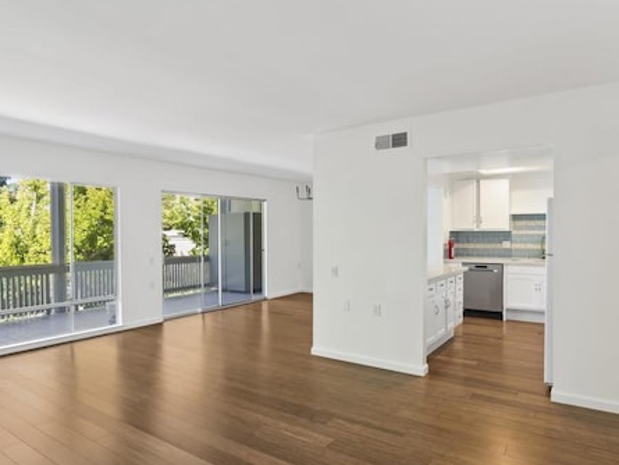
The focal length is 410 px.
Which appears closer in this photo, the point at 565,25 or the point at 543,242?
the point at 565,25

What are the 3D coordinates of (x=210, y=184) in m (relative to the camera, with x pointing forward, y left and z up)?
(7.94, 1.88, 0.91)

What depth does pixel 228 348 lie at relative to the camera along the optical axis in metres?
5.38

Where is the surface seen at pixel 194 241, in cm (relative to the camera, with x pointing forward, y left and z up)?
(776, 215, -18)

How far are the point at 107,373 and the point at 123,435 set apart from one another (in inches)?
61.7

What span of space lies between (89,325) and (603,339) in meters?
6.37

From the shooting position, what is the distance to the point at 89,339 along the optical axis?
5945 mm

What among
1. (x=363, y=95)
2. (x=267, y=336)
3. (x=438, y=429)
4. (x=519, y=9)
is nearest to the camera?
(x=519, y=9)

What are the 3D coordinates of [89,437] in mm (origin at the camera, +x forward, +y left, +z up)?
(3008, 1605, -1505)

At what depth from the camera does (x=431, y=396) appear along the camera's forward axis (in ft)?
12.2

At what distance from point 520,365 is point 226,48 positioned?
4.34 metres

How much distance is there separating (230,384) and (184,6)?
327cm

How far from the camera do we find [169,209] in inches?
290

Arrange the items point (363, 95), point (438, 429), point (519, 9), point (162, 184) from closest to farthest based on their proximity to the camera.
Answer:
point (519, 9), point (438, 429), point (363, 95), point (162, 184)

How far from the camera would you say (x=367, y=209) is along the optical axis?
15.2ft

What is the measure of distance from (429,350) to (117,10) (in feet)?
14.4

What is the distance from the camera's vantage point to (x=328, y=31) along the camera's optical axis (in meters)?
2.51

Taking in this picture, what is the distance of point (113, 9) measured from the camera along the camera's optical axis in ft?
7.51

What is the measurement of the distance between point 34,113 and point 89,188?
2.08 m

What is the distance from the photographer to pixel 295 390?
3.89 m

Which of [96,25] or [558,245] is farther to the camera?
[558,245]

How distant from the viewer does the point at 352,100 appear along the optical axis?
3.79 metres

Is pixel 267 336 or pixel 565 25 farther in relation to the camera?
pixel 267 336
